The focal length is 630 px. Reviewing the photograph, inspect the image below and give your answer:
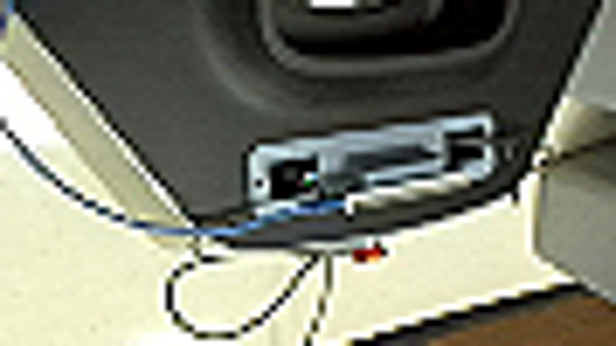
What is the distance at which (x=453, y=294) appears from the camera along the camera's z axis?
1.09m

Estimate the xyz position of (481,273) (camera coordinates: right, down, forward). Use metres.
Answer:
(0.305, 0.178, 1.108)

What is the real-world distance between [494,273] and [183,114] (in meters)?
0.86

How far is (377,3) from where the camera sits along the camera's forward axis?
0.52m

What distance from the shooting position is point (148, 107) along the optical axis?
0.40 metres

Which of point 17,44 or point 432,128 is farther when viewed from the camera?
point 432,128

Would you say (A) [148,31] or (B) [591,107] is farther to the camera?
(B) [591,107]

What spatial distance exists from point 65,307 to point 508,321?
79.0 centimetres

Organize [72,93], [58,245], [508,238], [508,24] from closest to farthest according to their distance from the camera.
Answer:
1. [72,93]
2. [508,24]
3. [58,245]
4. [508,238]

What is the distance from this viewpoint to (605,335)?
131.7 centimetres

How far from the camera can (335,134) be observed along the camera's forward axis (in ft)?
1.52

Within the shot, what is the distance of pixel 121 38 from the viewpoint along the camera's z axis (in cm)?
38.4

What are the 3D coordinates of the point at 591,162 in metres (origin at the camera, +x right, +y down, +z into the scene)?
(0.493, -0.018, 1.104)

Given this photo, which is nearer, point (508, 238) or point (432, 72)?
point (432, 72)

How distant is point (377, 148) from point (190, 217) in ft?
0.51

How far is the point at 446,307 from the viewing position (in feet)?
3.59

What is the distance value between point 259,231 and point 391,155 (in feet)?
0.41

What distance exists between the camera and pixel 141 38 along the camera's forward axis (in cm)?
38.9

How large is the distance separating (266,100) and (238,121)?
0.02 metres

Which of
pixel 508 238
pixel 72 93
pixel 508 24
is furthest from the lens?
pixel 508 238

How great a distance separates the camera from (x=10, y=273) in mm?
730

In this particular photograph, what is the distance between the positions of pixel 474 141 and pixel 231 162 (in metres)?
0.22

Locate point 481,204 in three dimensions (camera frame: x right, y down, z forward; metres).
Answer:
(0.151, 0.027, 0.550)
